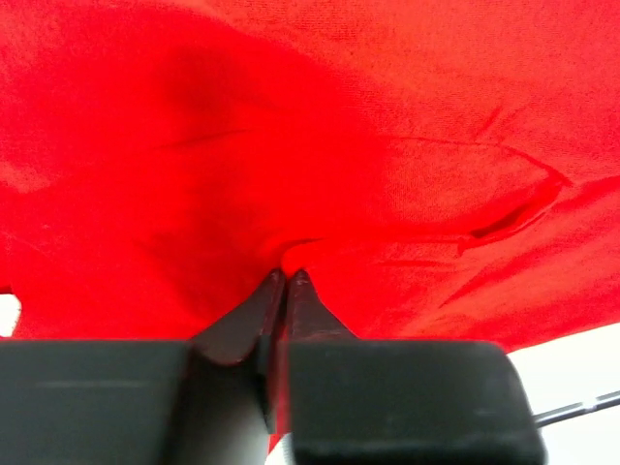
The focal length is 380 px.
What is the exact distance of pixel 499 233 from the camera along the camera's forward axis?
17.0 centimetres

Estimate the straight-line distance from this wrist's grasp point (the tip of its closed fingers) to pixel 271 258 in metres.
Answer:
0.01

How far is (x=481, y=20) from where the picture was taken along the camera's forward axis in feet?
0.43

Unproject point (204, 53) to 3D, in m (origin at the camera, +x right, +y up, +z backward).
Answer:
(-0.029, 0.055, -0.114)

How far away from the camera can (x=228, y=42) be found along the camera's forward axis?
0.11 m

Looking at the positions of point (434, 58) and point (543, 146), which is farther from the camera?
point (543, 146)

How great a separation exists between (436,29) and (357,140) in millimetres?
45

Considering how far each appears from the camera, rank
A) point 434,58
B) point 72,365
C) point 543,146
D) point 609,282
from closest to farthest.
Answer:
point 72,365, point 434,58, point 543,146, point 609,282

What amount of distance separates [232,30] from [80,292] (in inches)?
4.16

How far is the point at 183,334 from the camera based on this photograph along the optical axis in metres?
0.08

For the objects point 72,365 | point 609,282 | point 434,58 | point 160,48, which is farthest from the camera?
point 609,282

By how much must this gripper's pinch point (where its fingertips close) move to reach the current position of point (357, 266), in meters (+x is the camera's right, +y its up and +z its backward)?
(0.029, 0.004, -0.014)

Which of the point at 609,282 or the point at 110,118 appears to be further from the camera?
the point at 609,282

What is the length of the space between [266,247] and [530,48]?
12.4 centimetres

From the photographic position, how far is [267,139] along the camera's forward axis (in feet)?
0.44

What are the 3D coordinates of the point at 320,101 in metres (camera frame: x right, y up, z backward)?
(0.006, 0.046, -0.128)

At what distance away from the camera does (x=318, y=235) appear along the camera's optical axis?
154 mm

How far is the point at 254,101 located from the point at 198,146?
24 mm

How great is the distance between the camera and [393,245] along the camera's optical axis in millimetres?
159

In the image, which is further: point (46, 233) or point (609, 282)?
point (609, 282)

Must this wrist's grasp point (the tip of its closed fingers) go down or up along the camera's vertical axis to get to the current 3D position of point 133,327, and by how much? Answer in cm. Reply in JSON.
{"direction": "down", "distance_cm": 2.0}

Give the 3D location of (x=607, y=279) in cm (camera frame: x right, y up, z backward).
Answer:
(16.6, -2.3, -20.4)

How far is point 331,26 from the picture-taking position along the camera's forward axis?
11.9 centimetres

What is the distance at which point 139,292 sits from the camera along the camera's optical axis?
146 mm

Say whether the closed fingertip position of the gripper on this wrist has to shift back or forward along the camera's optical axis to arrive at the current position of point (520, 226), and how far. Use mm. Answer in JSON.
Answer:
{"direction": "forward", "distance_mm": 21}

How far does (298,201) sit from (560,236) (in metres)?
0.13

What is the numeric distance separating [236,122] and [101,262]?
0.07m
